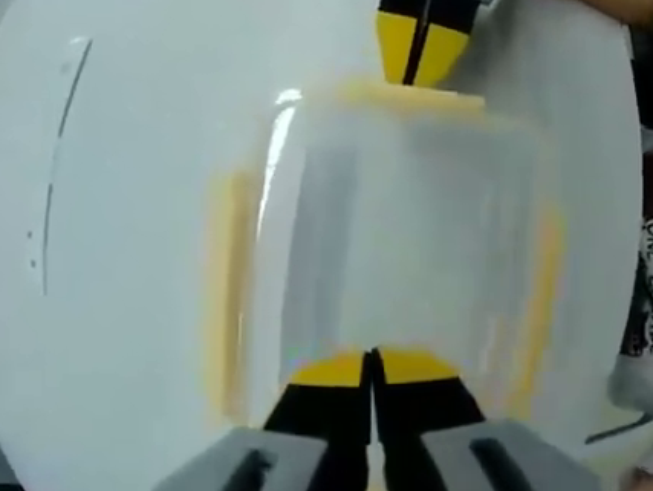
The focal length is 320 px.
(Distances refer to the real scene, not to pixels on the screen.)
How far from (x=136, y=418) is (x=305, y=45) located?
356 mm

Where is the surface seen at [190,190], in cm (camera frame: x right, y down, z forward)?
(-9.8, -3.6, 21.5)

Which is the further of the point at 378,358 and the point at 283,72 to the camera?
the point at 283,72

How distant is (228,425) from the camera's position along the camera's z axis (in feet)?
0.72

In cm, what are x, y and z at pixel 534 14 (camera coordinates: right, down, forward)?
(16.1, -17.9, 16.5)

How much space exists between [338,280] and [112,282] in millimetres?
196

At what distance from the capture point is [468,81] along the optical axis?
0.18m

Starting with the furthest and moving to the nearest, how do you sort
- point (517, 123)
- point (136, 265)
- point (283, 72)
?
point (136, 265) > point (283, 72) > point (517, 123)

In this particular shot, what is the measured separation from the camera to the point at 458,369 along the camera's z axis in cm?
19.0

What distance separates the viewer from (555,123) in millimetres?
170

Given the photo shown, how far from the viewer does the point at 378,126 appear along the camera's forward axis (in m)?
0.19

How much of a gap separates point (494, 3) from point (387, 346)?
0.27 meters

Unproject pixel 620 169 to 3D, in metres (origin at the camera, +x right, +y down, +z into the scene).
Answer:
(0.218, -0.049, 0.162)

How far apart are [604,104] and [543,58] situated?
6.4cm

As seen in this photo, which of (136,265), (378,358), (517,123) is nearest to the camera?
(378,358)

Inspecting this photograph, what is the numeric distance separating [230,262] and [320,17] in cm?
18.7

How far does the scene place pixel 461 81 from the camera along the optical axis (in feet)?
0.59

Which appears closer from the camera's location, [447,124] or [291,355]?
[447,124]

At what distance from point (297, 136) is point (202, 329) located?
15.1 cm

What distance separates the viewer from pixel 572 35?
0.16 m

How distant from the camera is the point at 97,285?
237 mm

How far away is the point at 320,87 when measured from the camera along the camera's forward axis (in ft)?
0.65

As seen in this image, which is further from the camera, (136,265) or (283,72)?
(136,265)
